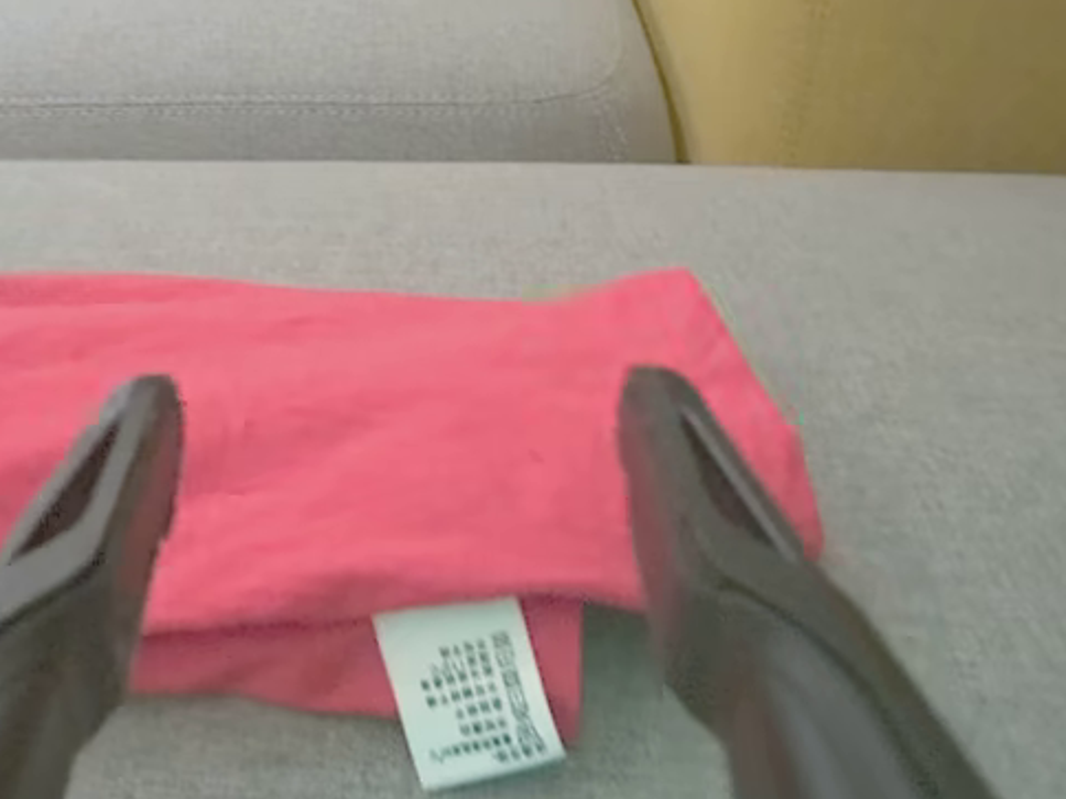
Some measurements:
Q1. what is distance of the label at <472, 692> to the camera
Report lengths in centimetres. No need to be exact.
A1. 19 centimeters

